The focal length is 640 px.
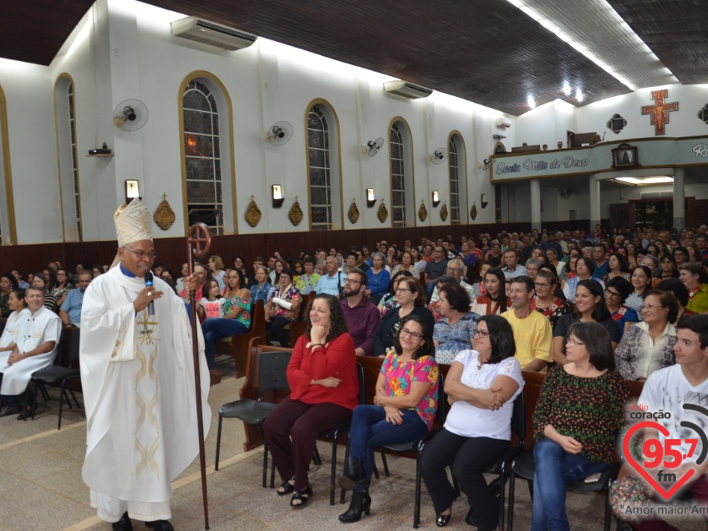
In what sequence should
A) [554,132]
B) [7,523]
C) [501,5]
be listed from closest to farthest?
[7,523], [501,5], [554,132]

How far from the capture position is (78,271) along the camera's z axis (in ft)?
33.2

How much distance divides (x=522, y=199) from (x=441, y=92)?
6.72 meters

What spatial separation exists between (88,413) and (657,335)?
330cm

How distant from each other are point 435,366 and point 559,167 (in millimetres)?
17723

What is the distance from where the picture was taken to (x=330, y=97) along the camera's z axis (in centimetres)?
1488

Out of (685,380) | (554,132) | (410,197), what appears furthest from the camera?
(554,132)

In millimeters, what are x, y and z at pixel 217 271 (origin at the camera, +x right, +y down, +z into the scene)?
(-1972, 84, 9229)

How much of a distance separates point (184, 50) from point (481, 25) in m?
6.14

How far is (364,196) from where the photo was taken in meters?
16.1

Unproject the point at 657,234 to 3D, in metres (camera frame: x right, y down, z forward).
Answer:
(7.28, -0.74, 15.46)

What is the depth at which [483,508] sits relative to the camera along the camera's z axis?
318 cm

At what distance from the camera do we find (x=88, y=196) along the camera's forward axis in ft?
36.6

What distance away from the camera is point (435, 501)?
3.38m

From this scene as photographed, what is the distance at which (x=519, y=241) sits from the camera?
16.2 m

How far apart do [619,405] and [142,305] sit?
7.98ft

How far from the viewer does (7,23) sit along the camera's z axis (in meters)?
9.34

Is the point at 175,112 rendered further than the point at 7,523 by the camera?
Yes

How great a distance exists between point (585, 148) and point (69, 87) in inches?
578

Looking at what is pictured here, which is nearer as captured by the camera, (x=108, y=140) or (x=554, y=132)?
(x=108, y=140)

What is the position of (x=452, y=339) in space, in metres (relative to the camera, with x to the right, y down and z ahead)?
(0.69, 0.52, 4.50)

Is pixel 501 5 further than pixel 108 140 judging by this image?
Yes

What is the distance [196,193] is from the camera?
12237 mm
